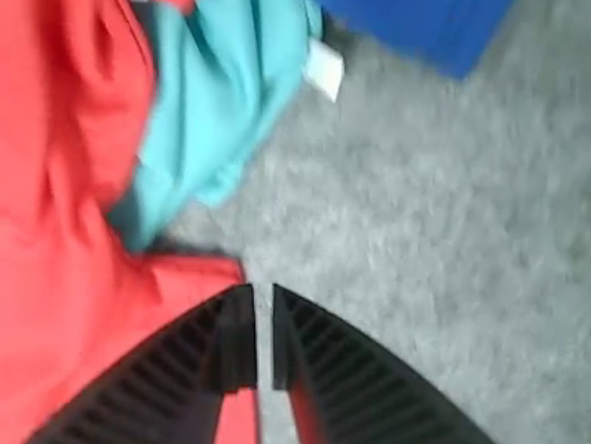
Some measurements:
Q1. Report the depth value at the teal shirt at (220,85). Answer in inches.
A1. 7.6

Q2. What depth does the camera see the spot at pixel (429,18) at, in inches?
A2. 7.7

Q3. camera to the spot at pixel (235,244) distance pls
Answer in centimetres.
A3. 22.9

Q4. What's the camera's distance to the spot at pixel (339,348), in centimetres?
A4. 11.4

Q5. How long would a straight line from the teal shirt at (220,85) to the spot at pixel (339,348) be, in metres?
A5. 0.104

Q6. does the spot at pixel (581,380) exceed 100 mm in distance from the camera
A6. Yep.

